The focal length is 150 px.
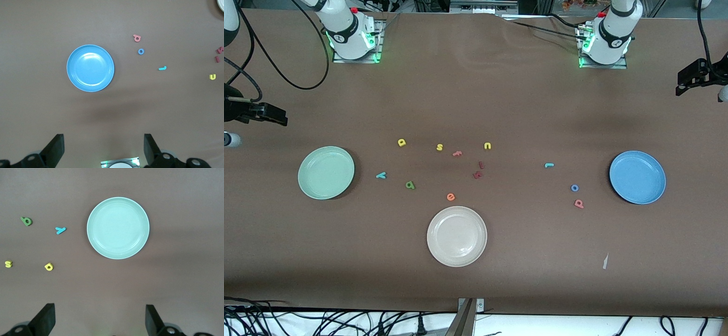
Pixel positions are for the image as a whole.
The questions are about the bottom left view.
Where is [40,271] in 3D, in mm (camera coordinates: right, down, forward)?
(-263, 70, 560)

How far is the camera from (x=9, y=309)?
0.611 m

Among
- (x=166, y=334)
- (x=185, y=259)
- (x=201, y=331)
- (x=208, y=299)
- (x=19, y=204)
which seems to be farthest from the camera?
(x=201, y=331)

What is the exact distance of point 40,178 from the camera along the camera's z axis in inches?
18.27

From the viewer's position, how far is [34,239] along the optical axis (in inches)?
20.61

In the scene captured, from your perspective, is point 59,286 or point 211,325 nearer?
point 59,286

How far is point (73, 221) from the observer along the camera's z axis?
50.5cm

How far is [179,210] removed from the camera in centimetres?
49.6

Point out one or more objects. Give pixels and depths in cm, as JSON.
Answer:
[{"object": "green plate", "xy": [118, 228], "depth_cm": 50.8}]

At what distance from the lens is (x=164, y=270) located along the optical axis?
0.559m

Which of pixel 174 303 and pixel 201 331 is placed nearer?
pixel 174 303

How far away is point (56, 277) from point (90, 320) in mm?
230

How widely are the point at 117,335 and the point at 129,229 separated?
1.479 ft

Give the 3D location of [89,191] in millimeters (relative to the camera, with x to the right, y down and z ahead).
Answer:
(-70, -188, 477)

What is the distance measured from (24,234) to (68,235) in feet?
0.485

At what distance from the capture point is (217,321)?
2.061 feet

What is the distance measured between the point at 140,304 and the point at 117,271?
6.56 inches

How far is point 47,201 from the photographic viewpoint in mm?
485
